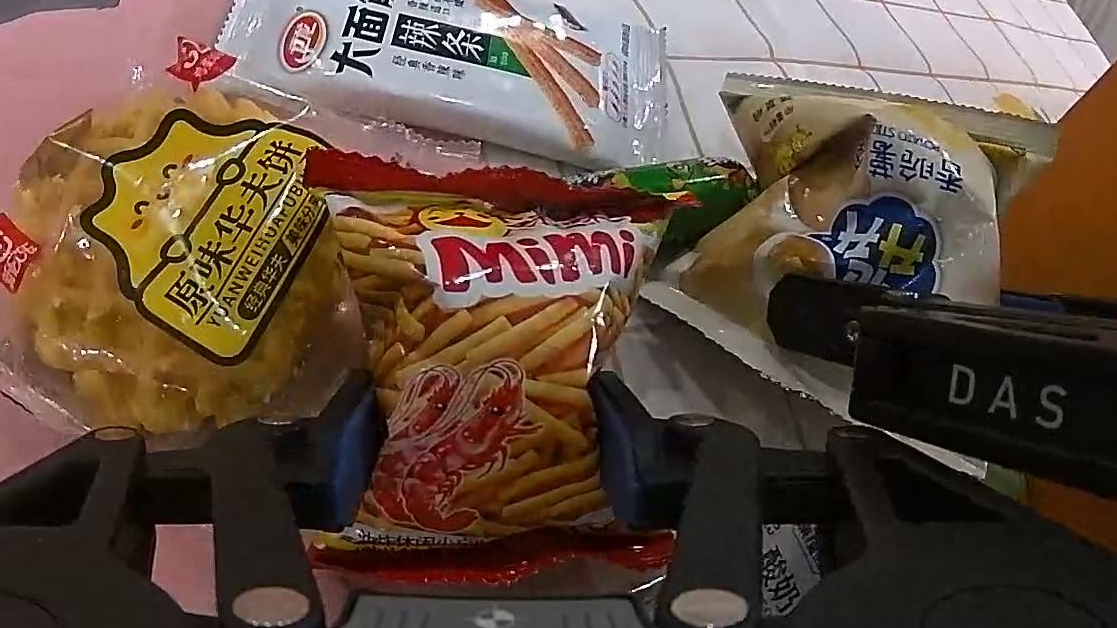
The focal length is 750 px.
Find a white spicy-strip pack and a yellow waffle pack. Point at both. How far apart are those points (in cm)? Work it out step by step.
White spicy-strip pack: at (448, 55), depth ≈ 21.6 cm
Yellow waffle pack: at (169, 274), depth ≈ 14.1 cm
Offset in the image plane ≈ 7.9 cm
Depth offset = 21.6 − 14.1 = 7.5 cm
Distance = √(offset in the image plane² + depth offset²) = √(7.9² + 7.5²) = 10.9 cm
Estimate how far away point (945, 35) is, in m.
0.32
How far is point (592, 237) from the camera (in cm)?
13.8
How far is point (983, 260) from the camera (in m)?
0.15
